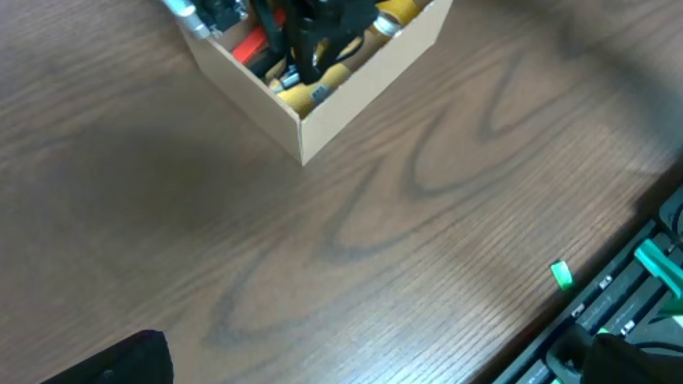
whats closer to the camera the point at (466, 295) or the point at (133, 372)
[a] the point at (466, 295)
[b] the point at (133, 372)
[b]
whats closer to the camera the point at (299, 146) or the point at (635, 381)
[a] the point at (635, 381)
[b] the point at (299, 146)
[a]
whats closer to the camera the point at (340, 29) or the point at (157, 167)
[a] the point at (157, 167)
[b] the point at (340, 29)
[b]
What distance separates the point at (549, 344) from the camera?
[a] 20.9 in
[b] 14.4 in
[b]
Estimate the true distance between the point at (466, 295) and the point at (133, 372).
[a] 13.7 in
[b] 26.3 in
[a]
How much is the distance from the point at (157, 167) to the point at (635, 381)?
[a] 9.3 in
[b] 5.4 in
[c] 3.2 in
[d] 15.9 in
[d]
